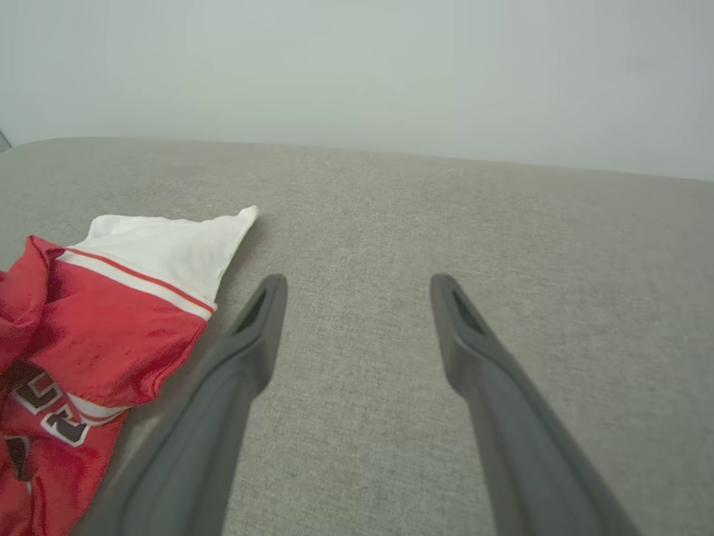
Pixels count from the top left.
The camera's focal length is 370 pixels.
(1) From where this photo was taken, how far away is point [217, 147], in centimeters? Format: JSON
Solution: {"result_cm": 46.0}
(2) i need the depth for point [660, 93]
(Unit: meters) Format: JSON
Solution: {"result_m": 0.438}
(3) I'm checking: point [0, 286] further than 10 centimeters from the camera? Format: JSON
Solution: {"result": true}
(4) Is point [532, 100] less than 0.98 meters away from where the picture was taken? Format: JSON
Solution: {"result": true}
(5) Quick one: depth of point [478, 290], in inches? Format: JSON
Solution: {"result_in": 9.9}
